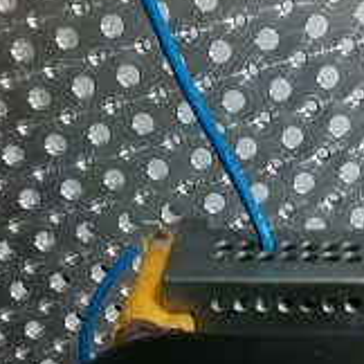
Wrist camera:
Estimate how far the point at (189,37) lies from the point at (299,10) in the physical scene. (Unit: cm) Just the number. 4.6
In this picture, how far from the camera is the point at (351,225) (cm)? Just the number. 28.2
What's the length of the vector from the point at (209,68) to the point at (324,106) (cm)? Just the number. 5.0
